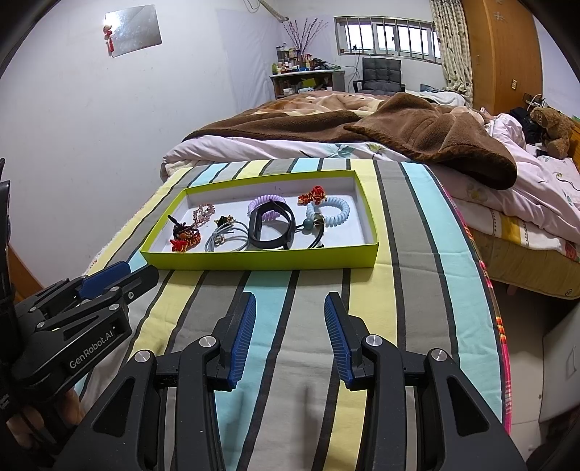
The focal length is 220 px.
the black wristband at x=269, y=227 → the red ornament at x=313, y=194 length - 7 centimeters
the lime-green shallow box at x=253, y=259 z distance from camera - 22 centimeters
point x=203, y=194 camera distance - 34 centimeters
depth at point x=206, y=278 - 24 centimeters
